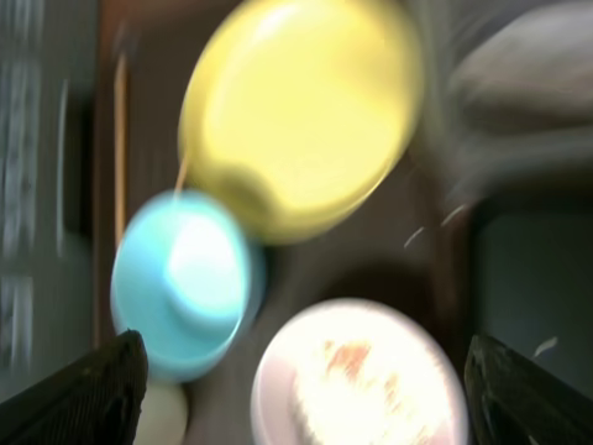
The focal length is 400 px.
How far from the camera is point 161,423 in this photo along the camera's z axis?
0.29 metres

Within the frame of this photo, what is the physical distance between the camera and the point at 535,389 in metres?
0.07

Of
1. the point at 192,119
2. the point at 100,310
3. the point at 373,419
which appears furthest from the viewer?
the point at 100,310

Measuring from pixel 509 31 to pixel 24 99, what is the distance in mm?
376

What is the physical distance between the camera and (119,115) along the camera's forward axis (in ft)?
1.25

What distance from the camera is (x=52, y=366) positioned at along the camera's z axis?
341 mm

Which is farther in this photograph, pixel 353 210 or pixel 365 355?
pixel 353 210

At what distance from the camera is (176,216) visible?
301mm

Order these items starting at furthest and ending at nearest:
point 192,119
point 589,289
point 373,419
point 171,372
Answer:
point 192,119 > point 171,372 > point 373,419 > point 589,289

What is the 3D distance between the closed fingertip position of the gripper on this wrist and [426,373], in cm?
16.8

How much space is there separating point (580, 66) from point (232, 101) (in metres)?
0.23

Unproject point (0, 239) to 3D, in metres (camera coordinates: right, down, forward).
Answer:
(-0.234, 0.013, 0.317)

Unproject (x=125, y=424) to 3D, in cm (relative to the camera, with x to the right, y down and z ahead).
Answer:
(-3.8, 4.4, 8.8)

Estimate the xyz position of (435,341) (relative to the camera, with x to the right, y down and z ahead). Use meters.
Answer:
(0.087, 0.074, 0.248)

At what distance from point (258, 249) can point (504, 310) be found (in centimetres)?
16.9

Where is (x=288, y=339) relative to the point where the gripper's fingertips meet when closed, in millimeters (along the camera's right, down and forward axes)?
(-6, 37, 151)

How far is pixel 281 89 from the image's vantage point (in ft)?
1.02

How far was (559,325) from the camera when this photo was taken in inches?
8.83

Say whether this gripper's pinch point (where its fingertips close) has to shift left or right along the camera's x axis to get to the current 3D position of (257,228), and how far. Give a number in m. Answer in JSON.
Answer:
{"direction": "left", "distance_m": 0.029}

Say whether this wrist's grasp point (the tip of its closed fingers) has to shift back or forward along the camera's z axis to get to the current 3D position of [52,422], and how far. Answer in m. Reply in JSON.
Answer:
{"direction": "back", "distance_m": 0.030}

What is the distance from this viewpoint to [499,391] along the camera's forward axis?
7.3 centimetres

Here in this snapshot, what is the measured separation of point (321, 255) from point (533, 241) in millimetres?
133

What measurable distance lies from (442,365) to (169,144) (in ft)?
0.91

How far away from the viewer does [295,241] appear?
29.7 centimetres

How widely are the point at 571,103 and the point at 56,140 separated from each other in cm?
39.9

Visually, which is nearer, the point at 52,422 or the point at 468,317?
the point at 52,422

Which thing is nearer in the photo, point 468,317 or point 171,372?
point 468,317
